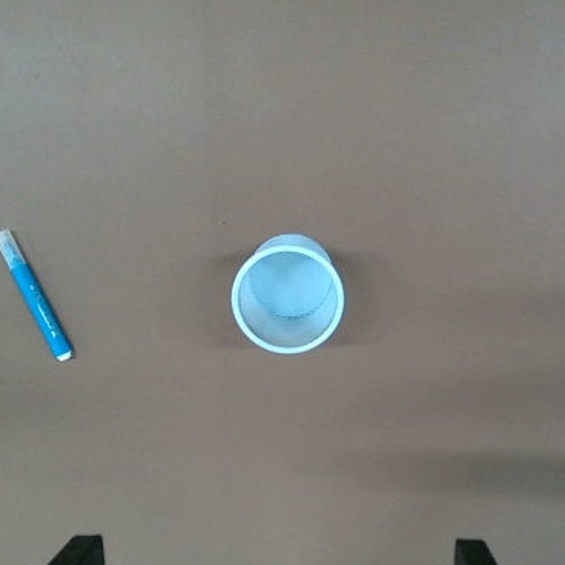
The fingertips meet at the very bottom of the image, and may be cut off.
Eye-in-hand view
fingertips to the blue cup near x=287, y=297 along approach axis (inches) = 16
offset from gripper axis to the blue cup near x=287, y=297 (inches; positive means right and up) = (-1, 2)
